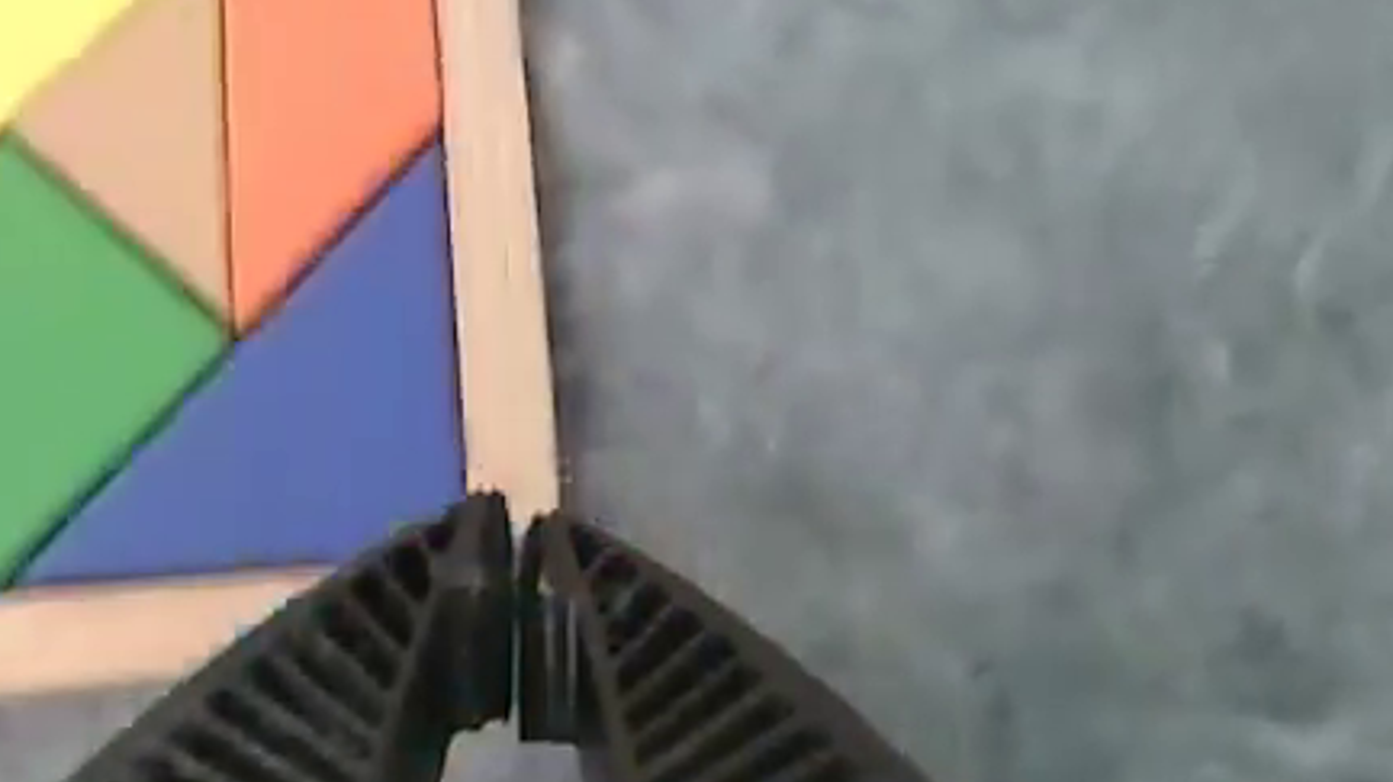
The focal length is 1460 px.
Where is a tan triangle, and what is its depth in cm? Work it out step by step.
Location: (127, 123)
Edges: (20, 133), (220, 128)
Size in pixels = sqrt((220 - 20)^2 + (133 - 128)^2) = 200 px
True size ≈ 2.3 cm
Distance from the camera = focal length * true size / size in pixels = 1460 * 2.3 / 200 = 16.8 cm
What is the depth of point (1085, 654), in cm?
17.2
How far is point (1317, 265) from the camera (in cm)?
19.0
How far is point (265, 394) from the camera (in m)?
0.17
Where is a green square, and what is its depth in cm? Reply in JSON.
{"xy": [11, 345], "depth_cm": 16.5}
